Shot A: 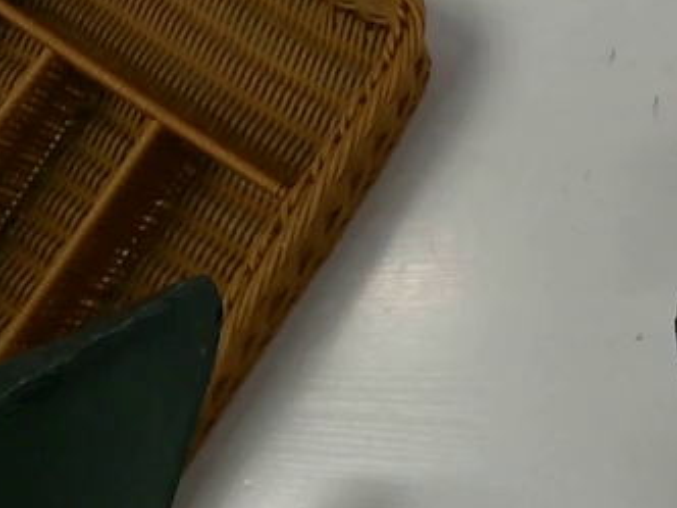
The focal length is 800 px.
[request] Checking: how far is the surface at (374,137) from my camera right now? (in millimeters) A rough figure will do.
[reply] 413 mm.
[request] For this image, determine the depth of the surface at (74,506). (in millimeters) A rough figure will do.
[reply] 107 mm.
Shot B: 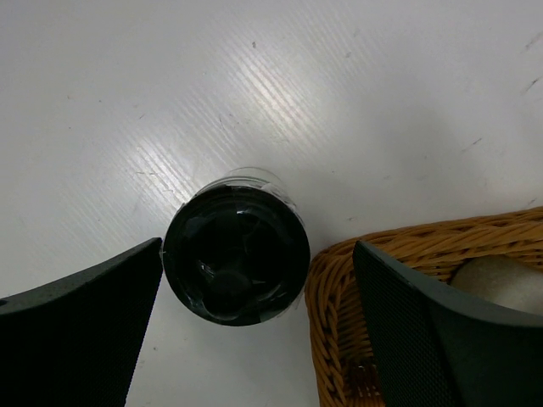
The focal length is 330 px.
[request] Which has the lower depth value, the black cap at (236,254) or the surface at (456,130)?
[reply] The black cap at (236,254).
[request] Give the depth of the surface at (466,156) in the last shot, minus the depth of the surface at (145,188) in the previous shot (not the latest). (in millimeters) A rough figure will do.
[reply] -220 mm.
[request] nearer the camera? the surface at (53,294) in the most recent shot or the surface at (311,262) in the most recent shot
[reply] The surface at (53,294) in the most recent shot.
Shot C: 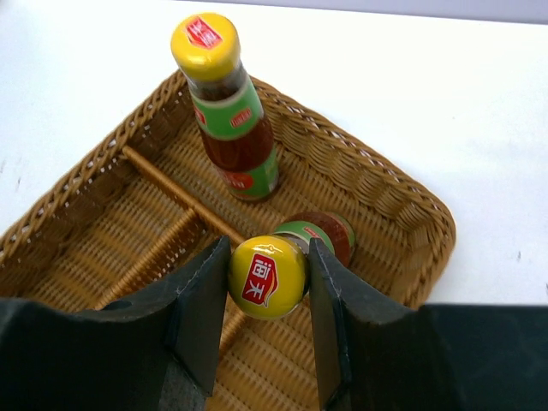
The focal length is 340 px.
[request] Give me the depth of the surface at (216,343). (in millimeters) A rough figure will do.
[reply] 115 mm.
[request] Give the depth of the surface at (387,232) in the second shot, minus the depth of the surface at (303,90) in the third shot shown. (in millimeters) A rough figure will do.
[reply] -146 mm.
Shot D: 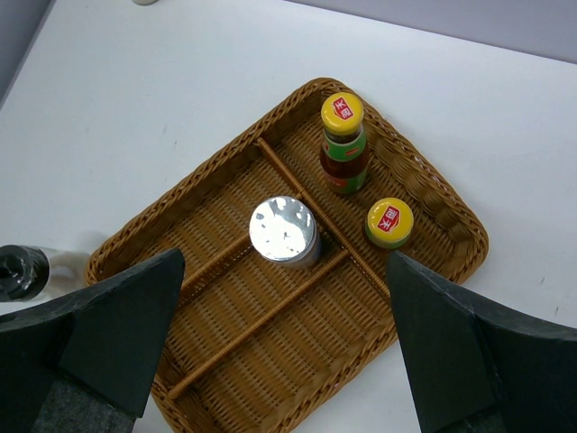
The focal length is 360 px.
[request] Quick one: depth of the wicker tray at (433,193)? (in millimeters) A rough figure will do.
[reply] 407 mm.
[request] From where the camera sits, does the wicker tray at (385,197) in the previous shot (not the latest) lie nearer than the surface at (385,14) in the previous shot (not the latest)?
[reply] Yep.
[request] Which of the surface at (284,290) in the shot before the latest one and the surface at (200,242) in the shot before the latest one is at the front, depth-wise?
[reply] The surface at (284,290) in the shot before the latest one.
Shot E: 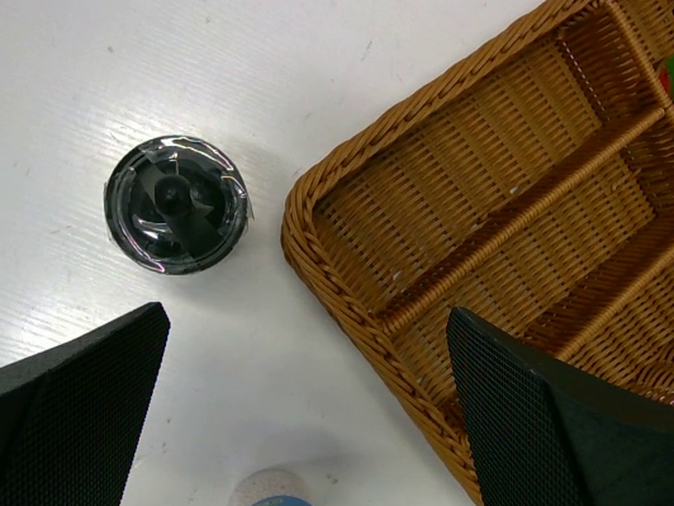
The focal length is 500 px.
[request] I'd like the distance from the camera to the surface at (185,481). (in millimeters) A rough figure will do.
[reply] 316 mm.
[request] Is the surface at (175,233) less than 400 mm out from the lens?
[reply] Yep.
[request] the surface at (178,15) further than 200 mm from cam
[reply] Yep.
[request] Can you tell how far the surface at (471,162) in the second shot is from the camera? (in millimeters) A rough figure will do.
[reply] 233 mm.
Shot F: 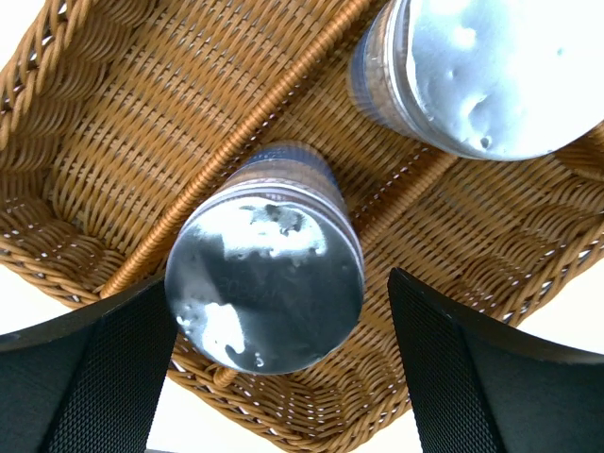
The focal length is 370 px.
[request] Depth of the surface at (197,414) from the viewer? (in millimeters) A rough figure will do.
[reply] 321 mm.
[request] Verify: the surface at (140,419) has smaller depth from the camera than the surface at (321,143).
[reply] Yep.
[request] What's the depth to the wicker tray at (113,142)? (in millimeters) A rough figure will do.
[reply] 234 mm.
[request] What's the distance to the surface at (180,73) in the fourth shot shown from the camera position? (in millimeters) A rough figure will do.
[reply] 526 mm.
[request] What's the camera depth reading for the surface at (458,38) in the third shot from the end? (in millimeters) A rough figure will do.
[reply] 494 mm.
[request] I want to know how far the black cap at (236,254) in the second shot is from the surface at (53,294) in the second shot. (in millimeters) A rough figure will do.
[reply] 62 mm.
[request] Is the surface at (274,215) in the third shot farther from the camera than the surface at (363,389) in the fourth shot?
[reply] Nope.
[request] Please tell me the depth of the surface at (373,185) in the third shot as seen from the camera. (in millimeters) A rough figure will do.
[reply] 303 mm.
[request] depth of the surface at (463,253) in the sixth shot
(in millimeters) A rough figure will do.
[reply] 252 mm.
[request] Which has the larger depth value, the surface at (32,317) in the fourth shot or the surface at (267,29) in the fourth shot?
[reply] The surface at (267,29) in the fourth shot.
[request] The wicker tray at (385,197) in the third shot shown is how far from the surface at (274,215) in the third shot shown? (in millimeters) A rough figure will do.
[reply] 105 mm.
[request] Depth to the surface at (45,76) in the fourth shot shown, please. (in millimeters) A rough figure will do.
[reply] 551 mm.
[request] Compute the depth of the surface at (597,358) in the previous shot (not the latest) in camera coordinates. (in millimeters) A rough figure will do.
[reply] 380 mm.
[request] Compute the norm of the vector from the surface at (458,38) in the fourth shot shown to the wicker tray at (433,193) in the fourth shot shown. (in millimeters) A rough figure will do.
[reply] 250 mm.
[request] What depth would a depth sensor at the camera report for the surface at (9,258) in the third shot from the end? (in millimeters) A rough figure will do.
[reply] 372 mm.
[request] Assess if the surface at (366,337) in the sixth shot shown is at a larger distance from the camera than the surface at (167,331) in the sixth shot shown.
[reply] Yep.
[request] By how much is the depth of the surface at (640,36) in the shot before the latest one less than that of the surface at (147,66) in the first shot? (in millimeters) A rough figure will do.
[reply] 109 mm.
